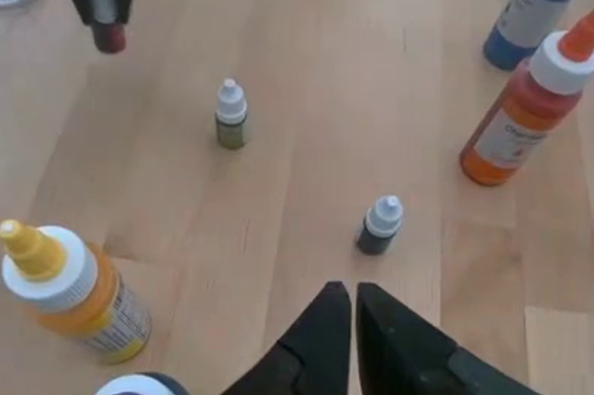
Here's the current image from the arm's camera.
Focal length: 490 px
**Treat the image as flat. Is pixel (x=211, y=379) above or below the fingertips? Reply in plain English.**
In the image, pixel (x=211, y=379) is below the fingertips.

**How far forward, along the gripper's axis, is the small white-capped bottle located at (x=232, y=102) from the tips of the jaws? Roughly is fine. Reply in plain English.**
I'd say 179 millimeters.

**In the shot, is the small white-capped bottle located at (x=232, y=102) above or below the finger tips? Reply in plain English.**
The small white-capped bottle located at (x=232, y=102) appears above the finger tips in the shot.

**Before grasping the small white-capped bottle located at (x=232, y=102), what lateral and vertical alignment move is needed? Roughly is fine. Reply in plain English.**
48 millimeters left and 29 millimeters up in the gripper's frame.

